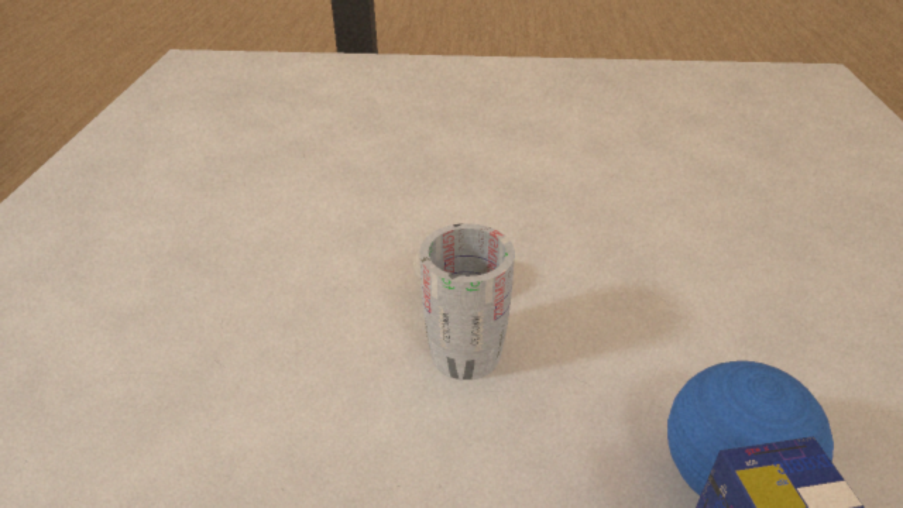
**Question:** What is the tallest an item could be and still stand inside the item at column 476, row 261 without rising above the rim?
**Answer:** Around 0.070 m.

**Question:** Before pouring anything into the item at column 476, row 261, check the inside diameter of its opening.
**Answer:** Around 0.039 m.

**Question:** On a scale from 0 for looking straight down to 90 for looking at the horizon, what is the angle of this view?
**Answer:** Around 52 degrees.

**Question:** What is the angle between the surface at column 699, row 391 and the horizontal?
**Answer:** Around 50 degrees.

